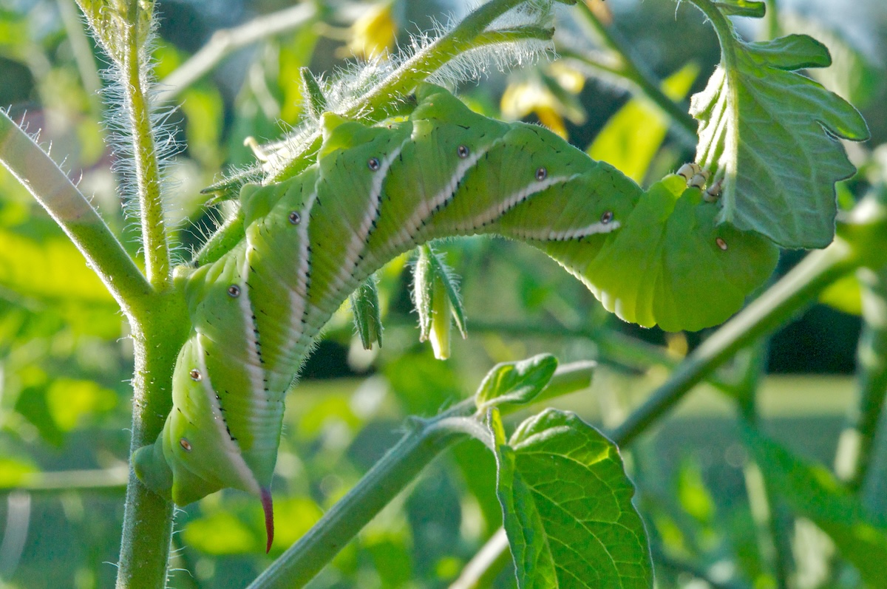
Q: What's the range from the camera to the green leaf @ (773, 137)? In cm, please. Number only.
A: 11.4
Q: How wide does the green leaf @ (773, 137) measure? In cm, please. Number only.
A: 1.5
